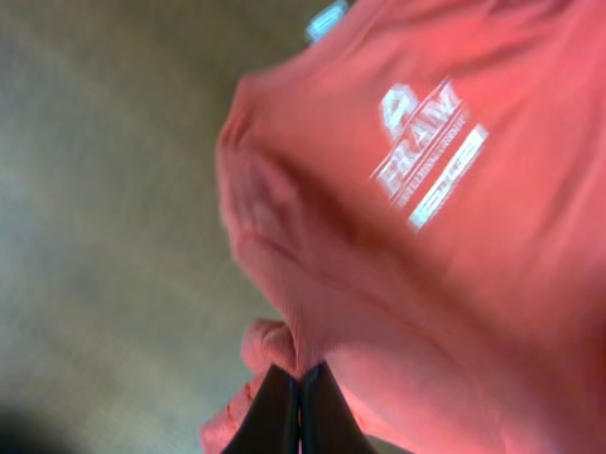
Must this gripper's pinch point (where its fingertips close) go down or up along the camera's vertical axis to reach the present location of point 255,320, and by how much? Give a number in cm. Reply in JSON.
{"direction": "down", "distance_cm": 3.5}

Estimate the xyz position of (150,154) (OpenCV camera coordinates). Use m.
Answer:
(-0.103, -0.049, 0.278)

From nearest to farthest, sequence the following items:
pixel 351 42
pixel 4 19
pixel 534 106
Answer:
pixel 4 19
pixel 351 42
pixel 534 106

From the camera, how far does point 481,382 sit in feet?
1.177

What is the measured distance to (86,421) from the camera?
27.1 cm

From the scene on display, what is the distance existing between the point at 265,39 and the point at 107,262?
0.630 feet

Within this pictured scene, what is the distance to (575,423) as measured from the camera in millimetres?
383

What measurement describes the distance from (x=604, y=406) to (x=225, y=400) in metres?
0.365

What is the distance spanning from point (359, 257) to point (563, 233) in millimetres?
207

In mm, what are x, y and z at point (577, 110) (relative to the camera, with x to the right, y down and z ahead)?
(253, -108, 374)

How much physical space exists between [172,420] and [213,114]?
0.218 meters

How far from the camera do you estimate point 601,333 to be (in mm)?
393

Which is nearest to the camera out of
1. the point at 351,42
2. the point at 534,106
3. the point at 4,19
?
the point at 4,19

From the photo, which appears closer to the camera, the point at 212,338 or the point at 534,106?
the point at 212,338

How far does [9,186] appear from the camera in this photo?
0.254 m

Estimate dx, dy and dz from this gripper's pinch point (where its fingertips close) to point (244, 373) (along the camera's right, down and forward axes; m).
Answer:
(-0.042, 0.074, 0.204)

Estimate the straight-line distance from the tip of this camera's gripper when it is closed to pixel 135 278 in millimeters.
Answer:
214

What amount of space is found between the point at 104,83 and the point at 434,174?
0.835ft

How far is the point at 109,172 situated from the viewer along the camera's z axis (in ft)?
0.887

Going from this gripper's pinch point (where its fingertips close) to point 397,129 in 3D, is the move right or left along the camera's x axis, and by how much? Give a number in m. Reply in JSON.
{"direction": "right", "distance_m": 0.075}

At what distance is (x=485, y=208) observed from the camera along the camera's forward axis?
0.356 m

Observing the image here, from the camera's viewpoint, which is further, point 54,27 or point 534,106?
point 534,106

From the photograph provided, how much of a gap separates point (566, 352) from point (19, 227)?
1.519 ft

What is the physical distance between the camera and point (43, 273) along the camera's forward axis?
0.856 feet

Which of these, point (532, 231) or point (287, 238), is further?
point (532, 231)

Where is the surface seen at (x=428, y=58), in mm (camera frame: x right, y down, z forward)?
(101, -135, 327)

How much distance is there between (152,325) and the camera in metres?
0.281
